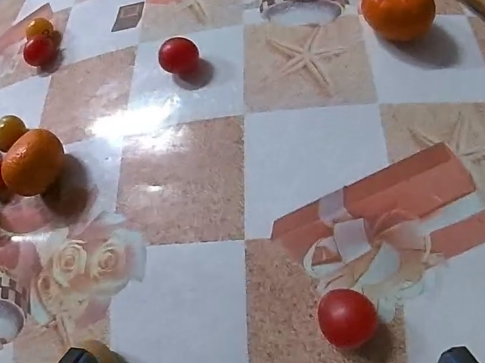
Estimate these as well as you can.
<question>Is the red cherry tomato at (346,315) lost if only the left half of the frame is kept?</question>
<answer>yes</answer>
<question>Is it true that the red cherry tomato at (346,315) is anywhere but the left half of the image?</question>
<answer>yes</answer>
